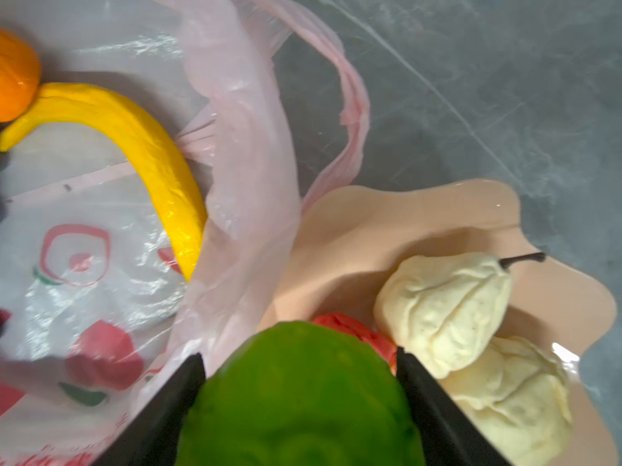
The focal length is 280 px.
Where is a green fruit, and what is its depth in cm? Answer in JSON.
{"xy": [302, 399], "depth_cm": 7.0}
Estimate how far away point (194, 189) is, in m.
0.19
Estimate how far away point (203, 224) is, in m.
0.19
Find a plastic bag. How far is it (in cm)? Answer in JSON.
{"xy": [80, 204], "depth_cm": 20.6}
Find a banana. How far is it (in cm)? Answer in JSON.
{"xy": [66, 102], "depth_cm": 18.0}
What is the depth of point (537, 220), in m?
0.23
